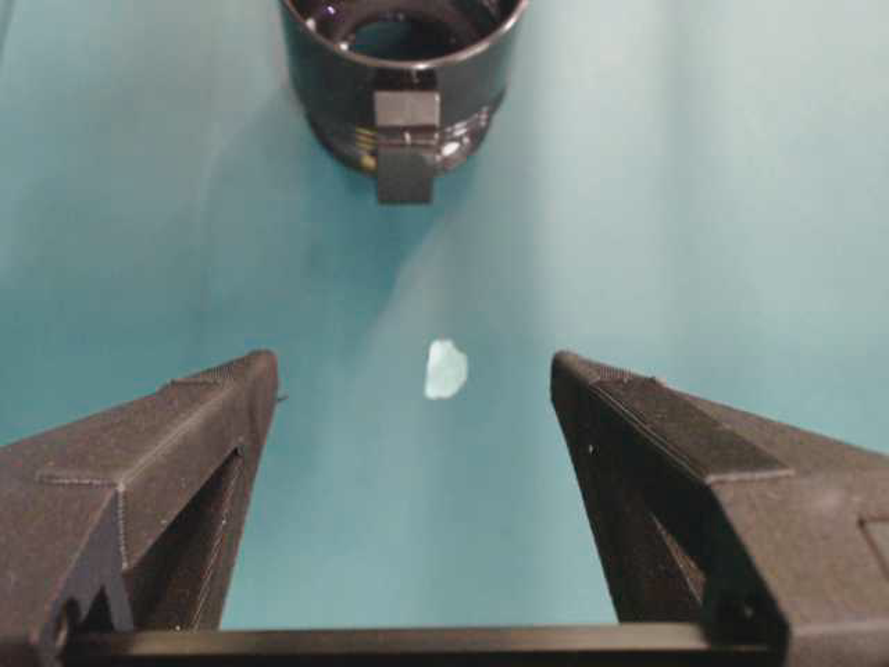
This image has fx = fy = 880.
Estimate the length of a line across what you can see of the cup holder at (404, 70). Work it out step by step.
Real size: about 6.0 cm
Edges: (299, 102), (500, 102)
Apparent size = 500 - 299 = 201 px
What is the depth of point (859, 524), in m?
0.091
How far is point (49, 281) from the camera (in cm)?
26.8
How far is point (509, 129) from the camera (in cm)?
29.3
